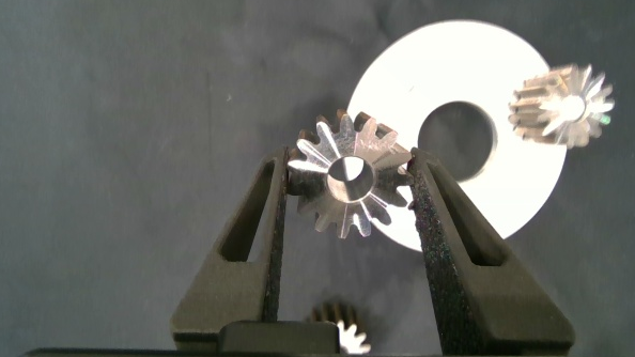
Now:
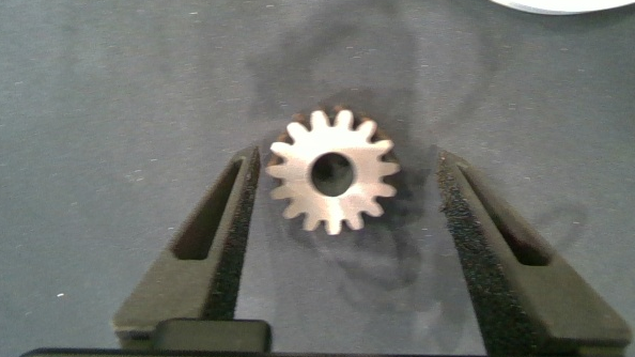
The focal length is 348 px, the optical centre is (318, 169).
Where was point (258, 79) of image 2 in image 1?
[288, 291]
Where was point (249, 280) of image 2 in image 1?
out of view
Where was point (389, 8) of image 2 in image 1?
[360, 250]
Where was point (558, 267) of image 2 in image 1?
on the gripper
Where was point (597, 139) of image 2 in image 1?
hidden
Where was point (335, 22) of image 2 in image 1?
[331, 259]
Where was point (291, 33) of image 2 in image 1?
[306, 266]
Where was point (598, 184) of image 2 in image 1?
hidden
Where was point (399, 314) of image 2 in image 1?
out of view
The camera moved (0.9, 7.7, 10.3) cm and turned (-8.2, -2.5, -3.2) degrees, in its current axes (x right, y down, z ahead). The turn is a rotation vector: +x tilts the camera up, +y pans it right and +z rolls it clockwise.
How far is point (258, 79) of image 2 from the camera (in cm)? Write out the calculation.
In image 1: (288, 291)
Lens distortion: small
Corrected for the turn = (288, 291) rotated by (8.2, 2.5, 3.2) degrees = (299, 236)
Parallax in y = 236 - 79 = 157 px
Pixels from centre = 236 - 169 = 67 px
Depth = (focal length × move down - pixels from centre × move ahead) / parallax = (348 × 7.7 - 67 × 10.3) / 157 = (2679.6 - 690.1) / 157 = 1989.5 / 157 = 12.7 cm
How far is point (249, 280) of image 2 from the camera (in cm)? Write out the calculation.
In image 1: out of view, so can't triangulate
Depth by eye ≈ 15.0 cm
